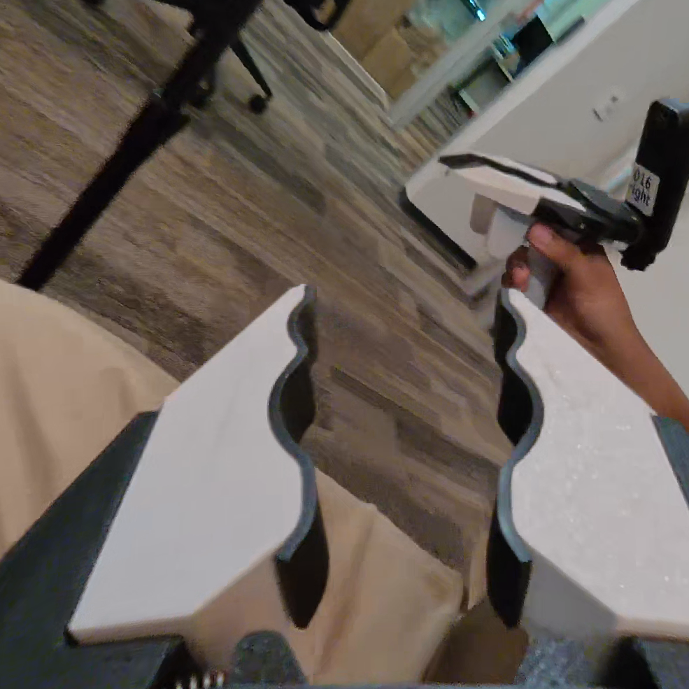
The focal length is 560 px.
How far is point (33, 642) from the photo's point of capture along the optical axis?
0.07m

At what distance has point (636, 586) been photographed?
0.06 metres

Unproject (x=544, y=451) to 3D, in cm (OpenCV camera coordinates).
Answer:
(3.1, 1.6, 8.2)

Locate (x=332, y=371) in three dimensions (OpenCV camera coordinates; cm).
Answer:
(-1.2, 8.2, 163.6)

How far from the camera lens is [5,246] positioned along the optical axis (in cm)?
112.6

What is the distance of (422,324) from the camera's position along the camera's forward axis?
7.499 ft

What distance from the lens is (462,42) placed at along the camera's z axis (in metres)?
3.42

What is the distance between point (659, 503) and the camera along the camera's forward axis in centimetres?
7.1

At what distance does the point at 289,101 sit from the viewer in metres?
2.62

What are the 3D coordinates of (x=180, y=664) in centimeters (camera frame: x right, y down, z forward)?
(-1.7, 3.4, 6.3)

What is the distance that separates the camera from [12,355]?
350mm

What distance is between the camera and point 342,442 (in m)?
1.48

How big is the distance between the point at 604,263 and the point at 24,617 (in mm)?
433
